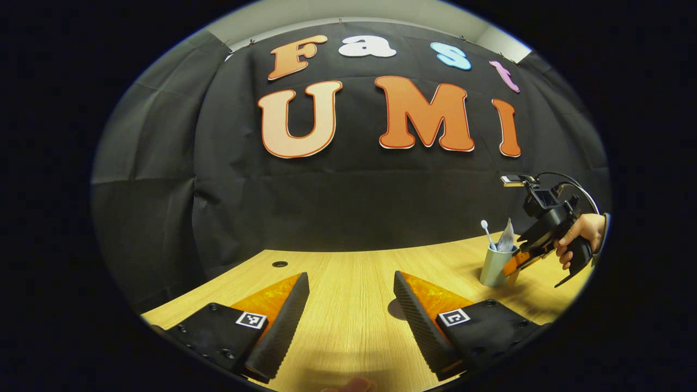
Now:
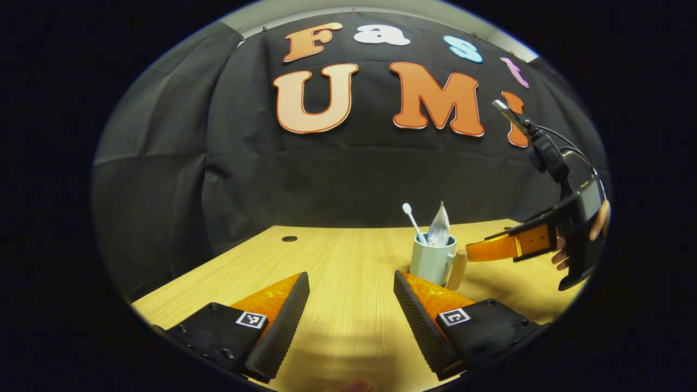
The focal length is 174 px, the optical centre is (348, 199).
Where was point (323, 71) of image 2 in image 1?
[307, 90]
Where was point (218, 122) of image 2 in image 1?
[204, 145]
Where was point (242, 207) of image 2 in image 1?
[232, 232]
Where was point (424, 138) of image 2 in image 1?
[412, 157]
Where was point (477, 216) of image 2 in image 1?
[468, 233]
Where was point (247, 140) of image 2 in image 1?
[234, 164]
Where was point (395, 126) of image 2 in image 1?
[381, 147]
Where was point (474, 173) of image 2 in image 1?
[464, 189]
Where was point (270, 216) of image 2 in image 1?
[261, 242]
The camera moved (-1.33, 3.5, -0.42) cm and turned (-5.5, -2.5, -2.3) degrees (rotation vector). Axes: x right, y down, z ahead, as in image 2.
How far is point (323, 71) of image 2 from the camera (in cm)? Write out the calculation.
In image 1: (307, 90)
Lens distortion: too large to triangulate
Estimated depth: about 43.1 cm
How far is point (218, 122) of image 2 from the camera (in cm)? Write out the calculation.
In image 1: (204, 145)
Lens distortion: too large to triangulate
Estimated depth: about 43.9 cm
